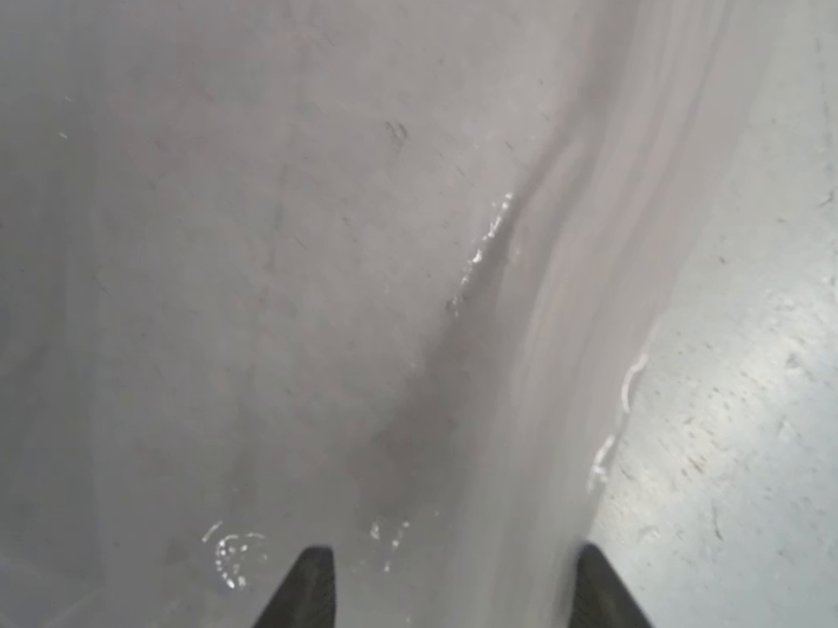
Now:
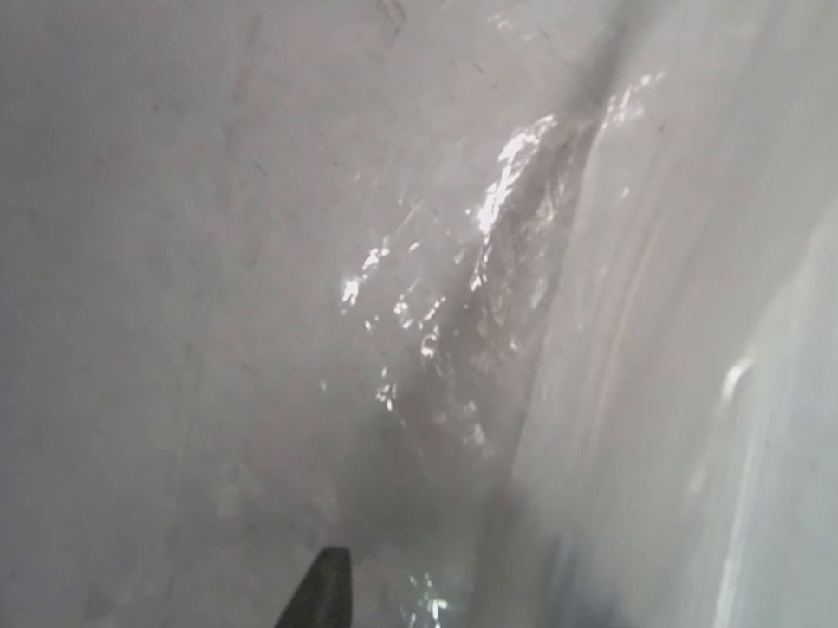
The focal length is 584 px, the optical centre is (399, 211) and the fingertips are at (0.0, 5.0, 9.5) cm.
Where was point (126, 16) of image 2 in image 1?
[203, 131]
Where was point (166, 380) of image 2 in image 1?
[230, 398]
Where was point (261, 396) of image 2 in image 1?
[298, 411]
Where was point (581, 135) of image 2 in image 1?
[532, 216]
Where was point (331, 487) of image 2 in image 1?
[348, 485]
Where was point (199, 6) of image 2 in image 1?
[254, 123]
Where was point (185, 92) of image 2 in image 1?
[245, 185]
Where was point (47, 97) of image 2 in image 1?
[149, 189]
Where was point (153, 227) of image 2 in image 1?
[224, 285]
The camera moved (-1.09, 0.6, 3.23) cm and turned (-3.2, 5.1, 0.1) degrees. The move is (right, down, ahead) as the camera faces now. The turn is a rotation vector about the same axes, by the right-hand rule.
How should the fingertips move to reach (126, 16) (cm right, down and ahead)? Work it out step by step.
In image 1: (203, 131)
Lens distortion: small
Corrected for the turn = (203, 131) rotated by (3.2, -5.1, -0.1) degrees = (141, 94)
Disparity in y = 94 - 16 = 78 px
Pixels from centre = 94 - 211 = -117 px
Depth = (focal length × move down - pixels from centre × move ahead) / disparity = (584 × 0.6 - (-117) × 3.23) / 78 = (350.4 - (-377.91)) / 78 = 728.31 / 78 = 9.3 cm
Right of the camera ≈ -4.4 cm
Down from the camera ≈ -2.9 cm
From the fingertips = (right, down, depth) - fingertips = (-4.4, -2.9, 9.3) - (0.0, 5.0, 9.5) = (-4.4, -7.9, -0.2) cm
Between the fingers? no
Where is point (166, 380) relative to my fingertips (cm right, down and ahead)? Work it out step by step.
In image 1: (230, 398)
Lens distortion: small, but non-square pixels can throw off triangulation
Depth ≈ 9.8 cm
Right of the camera = (x - centre x) × depth / focal length = (166 - 399) × 9.8 / 584 = -3.9 cm
Down from the camera = (y - centre y) × depth / focal length = (380 - 211) × 9.8 / 584 = 2.8 cm
From the fingertips = (right, down, depth) - fingertips = (-3.9, 2.8, 9.8) - (0.0, 5.0, 9.5) = (-3.9, -2.2, 0.3) cm
Between the fingers? no
